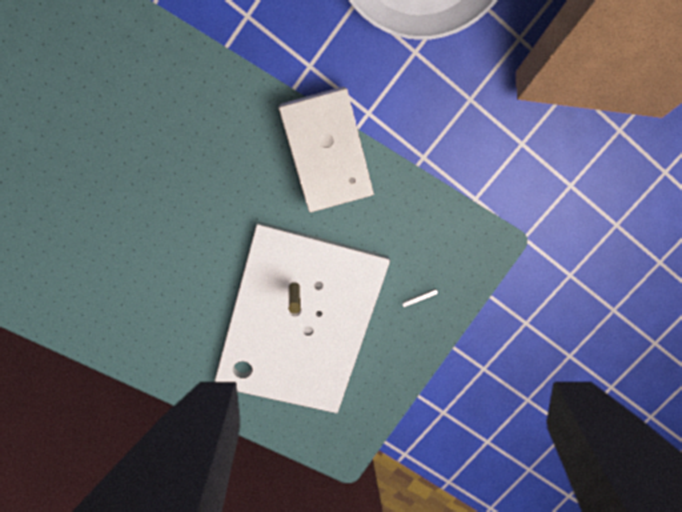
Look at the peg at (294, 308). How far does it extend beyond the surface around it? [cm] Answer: 4.2 centimeters
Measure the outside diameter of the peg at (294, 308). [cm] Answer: 1.0 centimeters
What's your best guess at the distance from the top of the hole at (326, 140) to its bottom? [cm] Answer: 0.3 centimeters
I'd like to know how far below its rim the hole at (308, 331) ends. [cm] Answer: 0.6 centimeters
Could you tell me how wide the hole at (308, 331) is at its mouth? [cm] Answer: 0.9 centimeters
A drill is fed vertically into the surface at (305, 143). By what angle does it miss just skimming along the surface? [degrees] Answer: 90 degrees
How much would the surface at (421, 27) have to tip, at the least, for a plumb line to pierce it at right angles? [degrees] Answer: 40 degrees
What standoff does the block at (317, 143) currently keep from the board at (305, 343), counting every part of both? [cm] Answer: 2.4 centimeters
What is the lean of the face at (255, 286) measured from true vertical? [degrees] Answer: 90 degrees
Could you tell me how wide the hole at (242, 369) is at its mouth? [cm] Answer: 1.7 centimeters
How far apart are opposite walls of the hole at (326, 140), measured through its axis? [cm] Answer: 1.1 centimeters
